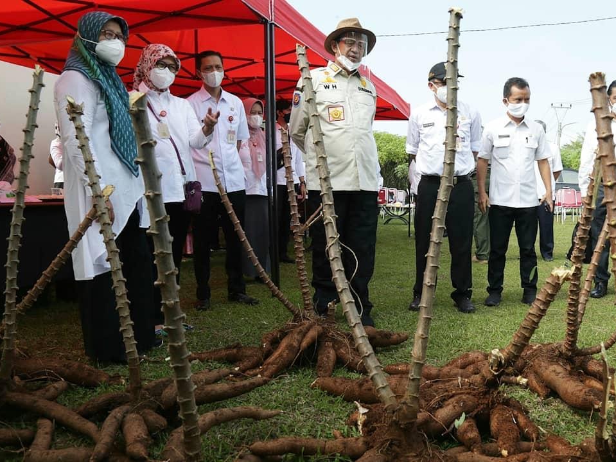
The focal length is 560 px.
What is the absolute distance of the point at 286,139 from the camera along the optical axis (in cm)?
320

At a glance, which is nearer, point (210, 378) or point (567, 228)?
point (210, 378)

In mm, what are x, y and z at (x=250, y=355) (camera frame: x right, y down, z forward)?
(-289, 632, 2869)

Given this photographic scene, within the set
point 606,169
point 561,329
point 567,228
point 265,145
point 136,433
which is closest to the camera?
point 606,169

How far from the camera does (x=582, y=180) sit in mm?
5146

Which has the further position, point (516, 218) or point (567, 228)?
point (567, 228)

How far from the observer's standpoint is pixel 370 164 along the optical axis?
12.7 ft

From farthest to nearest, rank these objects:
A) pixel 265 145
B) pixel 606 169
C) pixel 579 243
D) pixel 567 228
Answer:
1. pixel 567 228
2. pixel 265 145
3. pixel 579 243
4. pixel 606 169

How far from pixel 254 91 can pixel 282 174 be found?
3671 millimetres

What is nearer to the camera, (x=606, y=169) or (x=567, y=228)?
(x=606, y=169)

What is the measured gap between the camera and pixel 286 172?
3.23m

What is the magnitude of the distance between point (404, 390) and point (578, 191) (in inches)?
687

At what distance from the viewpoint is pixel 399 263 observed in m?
7.50

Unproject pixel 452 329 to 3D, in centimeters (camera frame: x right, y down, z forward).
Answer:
(97, 66, 376)

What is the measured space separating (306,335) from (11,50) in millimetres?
6536

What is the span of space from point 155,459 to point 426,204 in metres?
3.14

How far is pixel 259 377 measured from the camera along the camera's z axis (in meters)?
2.47

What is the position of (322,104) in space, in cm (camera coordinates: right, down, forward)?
(10, -86, 383)

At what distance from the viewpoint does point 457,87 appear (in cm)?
158

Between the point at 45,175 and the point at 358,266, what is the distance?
6.74 m

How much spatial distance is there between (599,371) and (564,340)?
185mm

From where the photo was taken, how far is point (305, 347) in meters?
2.88

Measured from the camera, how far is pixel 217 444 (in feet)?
6.58
